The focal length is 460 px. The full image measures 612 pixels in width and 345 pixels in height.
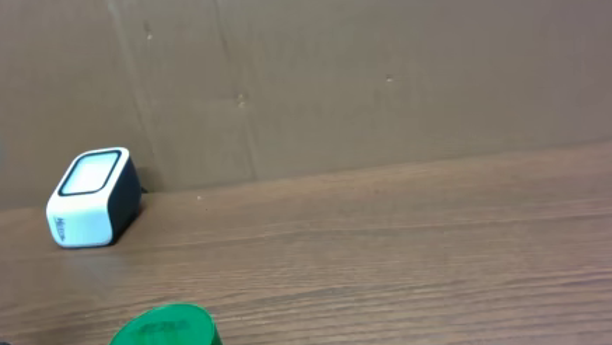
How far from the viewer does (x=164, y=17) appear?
1.896 ft

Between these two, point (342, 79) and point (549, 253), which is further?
point (342, 79)

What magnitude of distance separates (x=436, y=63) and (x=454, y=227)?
21.2 centimetres

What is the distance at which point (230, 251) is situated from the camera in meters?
0.489

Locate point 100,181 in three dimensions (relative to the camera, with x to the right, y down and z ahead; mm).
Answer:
(-262, 11, 555)

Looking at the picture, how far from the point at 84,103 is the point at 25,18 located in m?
0.132

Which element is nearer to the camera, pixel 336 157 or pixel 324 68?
pixel 324 68

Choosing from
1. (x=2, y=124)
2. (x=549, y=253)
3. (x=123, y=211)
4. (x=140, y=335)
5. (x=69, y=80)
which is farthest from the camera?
(x=2, y=124)

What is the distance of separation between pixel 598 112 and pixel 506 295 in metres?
0.325

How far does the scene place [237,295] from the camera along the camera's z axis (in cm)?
41.5

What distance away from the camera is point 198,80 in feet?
1.994

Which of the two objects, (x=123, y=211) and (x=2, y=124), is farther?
(x=2, y=124)

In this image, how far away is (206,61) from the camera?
1.955ft

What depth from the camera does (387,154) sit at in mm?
623

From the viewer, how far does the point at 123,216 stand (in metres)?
0.570

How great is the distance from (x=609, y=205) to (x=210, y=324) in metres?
0.403

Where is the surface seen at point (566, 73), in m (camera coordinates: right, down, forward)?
(0.297, -0.112, 0.559)

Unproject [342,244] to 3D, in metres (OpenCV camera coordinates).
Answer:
(0.036, 0.074, 0.467)

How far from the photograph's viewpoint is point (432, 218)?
48.7 centimetres

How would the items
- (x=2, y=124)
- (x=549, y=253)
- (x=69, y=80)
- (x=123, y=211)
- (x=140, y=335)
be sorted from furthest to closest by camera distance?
(x=2, y=124) > (x=69, y=80) > (x=123, y=211) > (x=549, y=253) > (x=140, y=335)

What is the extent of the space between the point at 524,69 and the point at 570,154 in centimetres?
11.5

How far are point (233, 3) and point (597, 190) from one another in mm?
452

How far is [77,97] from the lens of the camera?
2.089 ft
